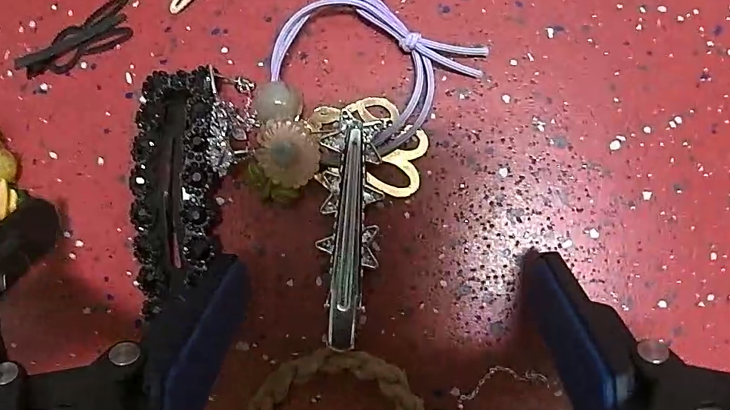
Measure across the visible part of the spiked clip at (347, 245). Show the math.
Physical span ≈ 6.3 cm
Endpoints: (343, 350), (353, 116)
Span in the image = sqrt((353 - 343)^2 + (350 - 116)^2) = 234 px
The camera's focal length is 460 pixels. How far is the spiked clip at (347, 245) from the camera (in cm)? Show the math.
Depth = focal length * physical span / span in the image = 460 * 6.3 / 234 = 12.4 cm
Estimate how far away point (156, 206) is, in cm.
12.2
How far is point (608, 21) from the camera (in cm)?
13.5
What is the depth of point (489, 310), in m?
0.12
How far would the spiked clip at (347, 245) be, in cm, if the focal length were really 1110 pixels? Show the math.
Depth = focal length * physical span / span in the image = 1110 * 6.3 / 234 = 29.9 cm
